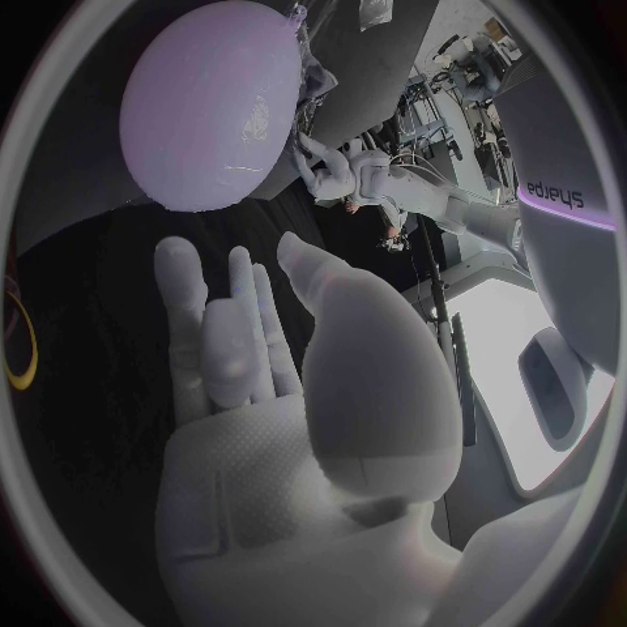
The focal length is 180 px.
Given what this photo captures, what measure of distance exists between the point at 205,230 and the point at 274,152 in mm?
813

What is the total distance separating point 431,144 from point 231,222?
158.9 cm

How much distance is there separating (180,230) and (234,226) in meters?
0.39

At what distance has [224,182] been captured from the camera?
0.12 m

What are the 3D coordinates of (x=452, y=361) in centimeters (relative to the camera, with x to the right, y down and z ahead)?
(47.8, 12.8, 46.4)

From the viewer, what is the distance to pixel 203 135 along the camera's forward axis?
0.263ft

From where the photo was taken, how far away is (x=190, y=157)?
8.8cm

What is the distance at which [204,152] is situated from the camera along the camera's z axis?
89mm

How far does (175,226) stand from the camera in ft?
1.93

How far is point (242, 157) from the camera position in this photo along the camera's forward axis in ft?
0.36

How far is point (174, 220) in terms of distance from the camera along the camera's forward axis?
58.7 cm

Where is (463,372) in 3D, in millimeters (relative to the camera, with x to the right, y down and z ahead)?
(479, 149, 412)

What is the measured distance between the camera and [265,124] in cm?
10.0

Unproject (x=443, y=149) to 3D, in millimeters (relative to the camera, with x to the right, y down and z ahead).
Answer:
(1072, -1050, 926)

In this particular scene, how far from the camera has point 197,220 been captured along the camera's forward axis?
2.338 ft

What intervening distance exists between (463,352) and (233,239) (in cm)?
114.3
